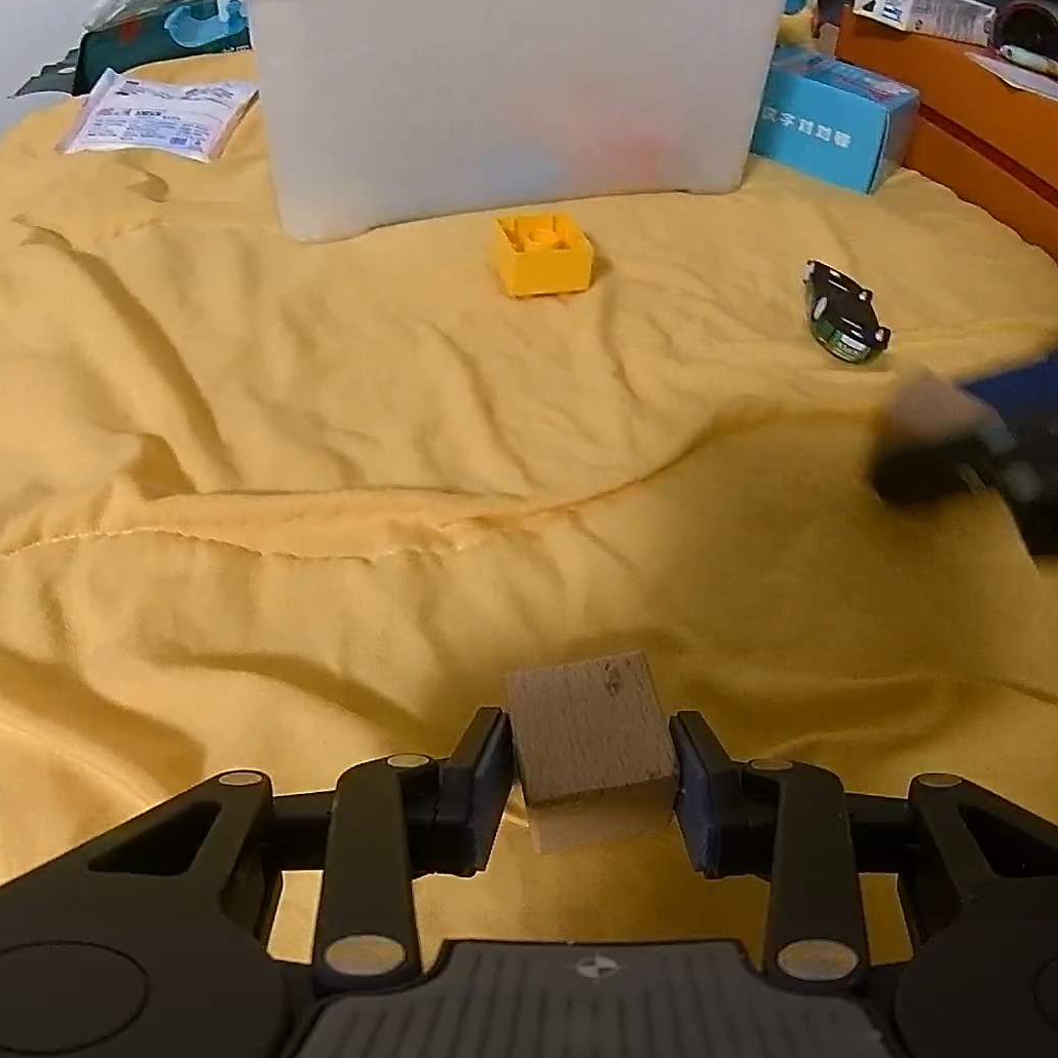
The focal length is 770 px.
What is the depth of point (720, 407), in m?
0.246
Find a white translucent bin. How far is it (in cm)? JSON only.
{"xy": [508, 64], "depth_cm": 27.8}
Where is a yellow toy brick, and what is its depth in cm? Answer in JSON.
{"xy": [544, 254], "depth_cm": 27.1}
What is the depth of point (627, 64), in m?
0.296
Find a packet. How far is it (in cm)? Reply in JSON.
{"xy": [164, 115], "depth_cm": 36.8}
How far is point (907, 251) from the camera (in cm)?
34.3
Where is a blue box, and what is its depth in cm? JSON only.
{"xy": [837, 120], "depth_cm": 38.3}
